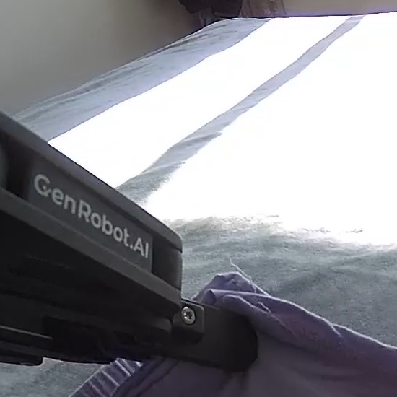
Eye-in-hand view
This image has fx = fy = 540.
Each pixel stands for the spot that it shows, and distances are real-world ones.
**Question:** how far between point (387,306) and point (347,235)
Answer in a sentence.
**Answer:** The real-world distance between point (387,306) and point (347,235) is approximately 3.2 inches.

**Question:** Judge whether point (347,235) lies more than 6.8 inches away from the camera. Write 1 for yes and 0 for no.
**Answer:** 1

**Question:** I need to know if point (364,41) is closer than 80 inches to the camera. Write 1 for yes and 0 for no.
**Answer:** 1

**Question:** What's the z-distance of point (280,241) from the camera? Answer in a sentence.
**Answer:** As far as I can tell, point (280,241) is 13.2 inches from the camera.

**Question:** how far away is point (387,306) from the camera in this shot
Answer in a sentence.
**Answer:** From the viewpoint of this photo, point (387,306) is 9.9 inches away.

